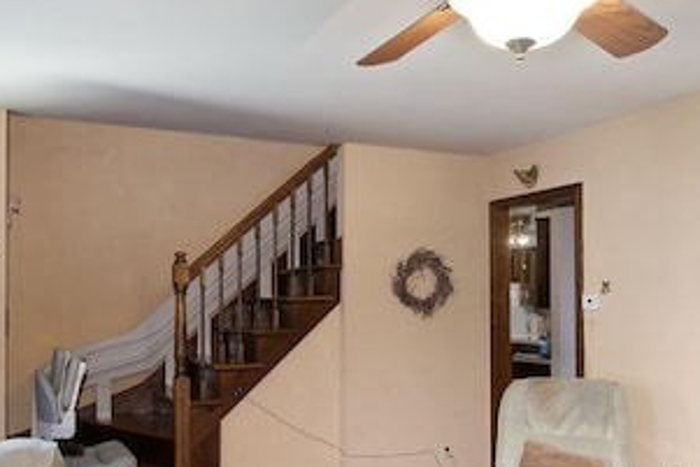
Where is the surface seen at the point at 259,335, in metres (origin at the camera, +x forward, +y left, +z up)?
(4.19, 0.56, -0.65)

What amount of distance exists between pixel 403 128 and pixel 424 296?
1.18 m

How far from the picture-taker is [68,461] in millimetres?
3362

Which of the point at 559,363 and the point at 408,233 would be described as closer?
the point at 408,233

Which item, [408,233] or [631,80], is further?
[408,233]

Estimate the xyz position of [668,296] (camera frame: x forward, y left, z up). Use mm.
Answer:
(3605, -1646, -340)

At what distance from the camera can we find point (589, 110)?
150 inches

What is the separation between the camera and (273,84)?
10.8 ft

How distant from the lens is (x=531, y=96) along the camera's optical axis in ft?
11.6

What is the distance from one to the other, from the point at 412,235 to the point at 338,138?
33.0 inches

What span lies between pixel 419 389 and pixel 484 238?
3.84 feet

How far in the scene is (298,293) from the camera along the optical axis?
4611 mm

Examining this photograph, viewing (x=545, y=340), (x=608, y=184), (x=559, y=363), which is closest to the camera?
(x=608, y=184)

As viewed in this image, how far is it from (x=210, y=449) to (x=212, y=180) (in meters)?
1.94

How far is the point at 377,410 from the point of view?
177 inches

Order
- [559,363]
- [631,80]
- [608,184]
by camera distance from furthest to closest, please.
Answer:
[559,363] > [608,184] > [631,80]

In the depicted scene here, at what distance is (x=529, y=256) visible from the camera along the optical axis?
6.90 m

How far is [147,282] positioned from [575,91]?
3.00 meters

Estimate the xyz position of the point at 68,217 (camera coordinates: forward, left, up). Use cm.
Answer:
(452, 188, 9)

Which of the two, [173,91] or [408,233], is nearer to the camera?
[173,91]

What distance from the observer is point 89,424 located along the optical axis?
13.5ft

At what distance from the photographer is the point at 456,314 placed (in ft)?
15.7

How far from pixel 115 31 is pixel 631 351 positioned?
9.99 feet
